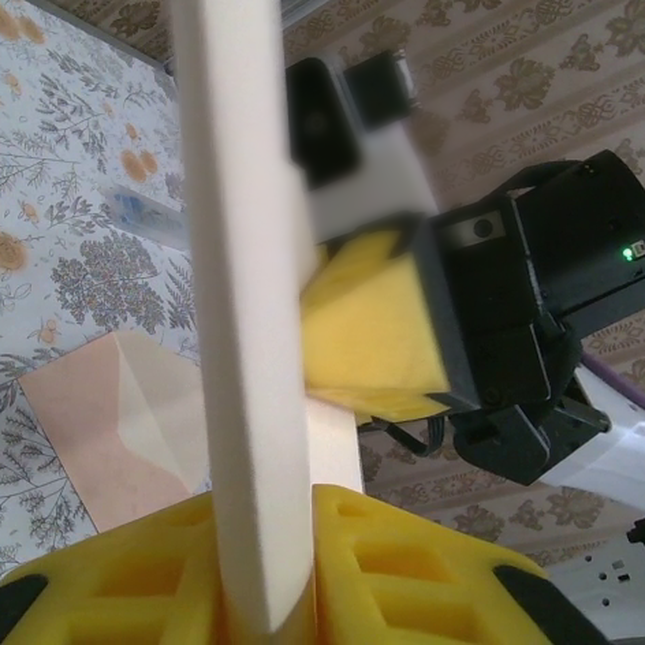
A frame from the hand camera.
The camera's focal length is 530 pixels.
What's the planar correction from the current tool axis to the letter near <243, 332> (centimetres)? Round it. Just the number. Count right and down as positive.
+0, -4
